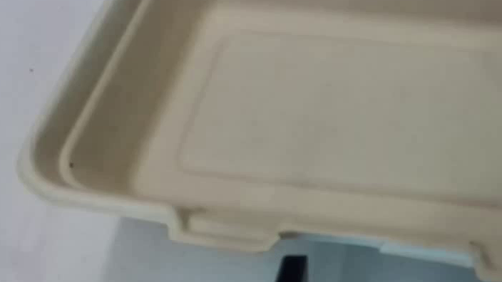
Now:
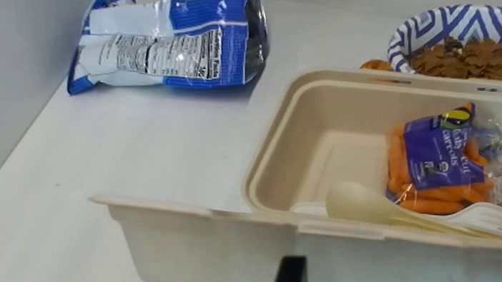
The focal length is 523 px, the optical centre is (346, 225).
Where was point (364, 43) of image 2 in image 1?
out of view
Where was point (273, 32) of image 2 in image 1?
out of view
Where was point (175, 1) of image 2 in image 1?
out of view
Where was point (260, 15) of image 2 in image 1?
out of view
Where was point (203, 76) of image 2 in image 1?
out of view
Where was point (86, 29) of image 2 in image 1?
out of view
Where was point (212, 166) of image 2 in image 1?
out of view
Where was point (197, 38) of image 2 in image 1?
out of view
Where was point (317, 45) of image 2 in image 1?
out of view
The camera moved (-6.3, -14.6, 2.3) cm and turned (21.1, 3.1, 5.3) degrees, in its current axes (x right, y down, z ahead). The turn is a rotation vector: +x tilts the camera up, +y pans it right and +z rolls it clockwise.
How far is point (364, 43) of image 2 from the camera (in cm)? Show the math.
Same point in image 1: out of view, so can't triangulate
Depth by eye ≈ 53.7 cm
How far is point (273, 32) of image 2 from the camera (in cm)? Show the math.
Same point in image 1: out of view, so can't triangulate
Depth by eye ≈ 56.2 cm
